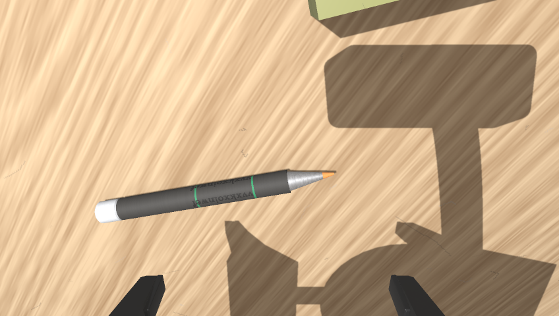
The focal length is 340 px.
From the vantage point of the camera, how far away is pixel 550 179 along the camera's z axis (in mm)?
169

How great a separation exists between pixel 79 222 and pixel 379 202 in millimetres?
160

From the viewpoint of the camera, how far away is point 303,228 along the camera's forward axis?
184 millimetres

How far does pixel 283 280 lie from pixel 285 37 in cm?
13.3

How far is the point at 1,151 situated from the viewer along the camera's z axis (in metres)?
0.168

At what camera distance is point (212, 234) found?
186 millimetres

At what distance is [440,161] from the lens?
0.166m

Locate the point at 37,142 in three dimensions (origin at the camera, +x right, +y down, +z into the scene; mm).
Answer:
(-117, -7, 166)

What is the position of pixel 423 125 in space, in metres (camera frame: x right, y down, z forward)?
(0.066, -0.015, 0.158)

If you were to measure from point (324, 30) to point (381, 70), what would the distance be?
0.098 feet

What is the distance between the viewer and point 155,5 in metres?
0.140

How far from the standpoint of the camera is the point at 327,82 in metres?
0.151

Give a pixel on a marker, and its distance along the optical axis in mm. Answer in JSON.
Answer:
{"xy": [205, 195], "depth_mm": 164}

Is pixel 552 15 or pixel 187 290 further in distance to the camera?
pixel 187 290

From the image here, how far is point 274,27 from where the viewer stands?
142 mm

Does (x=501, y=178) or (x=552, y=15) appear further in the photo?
(x=501, y=178)

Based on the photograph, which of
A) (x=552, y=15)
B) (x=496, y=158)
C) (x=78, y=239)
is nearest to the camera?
(x=552, y=15)

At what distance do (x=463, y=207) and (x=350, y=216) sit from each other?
0.058 m
